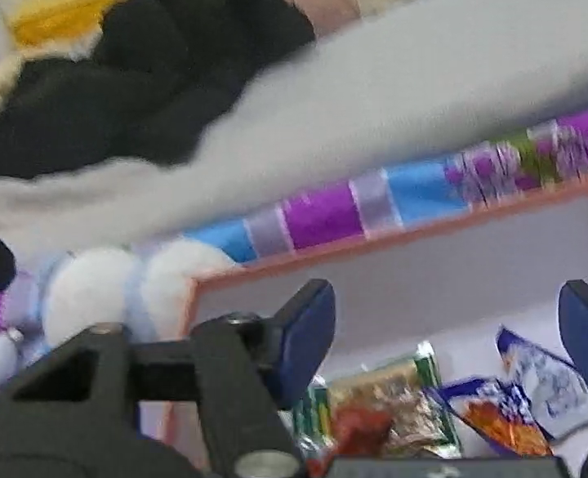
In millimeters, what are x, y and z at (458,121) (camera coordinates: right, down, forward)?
(191, -137, 681)

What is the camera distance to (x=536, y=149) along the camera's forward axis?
1.927 ft

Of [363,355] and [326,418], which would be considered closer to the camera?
[326,418]

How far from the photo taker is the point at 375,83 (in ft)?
2.62

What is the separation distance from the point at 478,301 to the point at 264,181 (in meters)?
0.30

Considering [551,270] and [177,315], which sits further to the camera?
[177,315]

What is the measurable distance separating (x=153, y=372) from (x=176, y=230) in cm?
61.6

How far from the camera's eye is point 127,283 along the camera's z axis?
1.848 ft

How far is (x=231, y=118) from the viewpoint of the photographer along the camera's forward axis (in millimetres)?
880

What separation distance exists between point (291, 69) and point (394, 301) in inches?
22.66

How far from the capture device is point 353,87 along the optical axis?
2.656 feet

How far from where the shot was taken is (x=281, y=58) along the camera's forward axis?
979 millimetres

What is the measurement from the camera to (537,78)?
2.263 feet

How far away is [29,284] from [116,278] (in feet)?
0.67

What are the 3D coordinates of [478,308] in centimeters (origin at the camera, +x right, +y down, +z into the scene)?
(15.4, 6.1, 49.6)

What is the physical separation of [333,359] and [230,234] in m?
0.19

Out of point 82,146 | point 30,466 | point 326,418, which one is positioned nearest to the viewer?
point 30,466

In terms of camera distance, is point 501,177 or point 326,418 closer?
point 326,418

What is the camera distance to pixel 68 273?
590 millimetres

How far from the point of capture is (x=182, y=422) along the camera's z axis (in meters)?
0.38

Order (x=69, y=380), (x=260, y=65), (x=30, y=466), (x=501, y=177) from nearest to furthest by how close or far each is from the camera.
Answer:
(x=30, y=466) < (x=69, y=380) < (x=501, y=177) < (x=260, y=65)

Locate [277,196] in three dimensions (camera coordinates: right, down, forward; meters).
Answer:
(-0.019, -0.047, 0.686)

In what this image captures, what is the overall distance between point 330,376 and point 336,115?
0.37 m
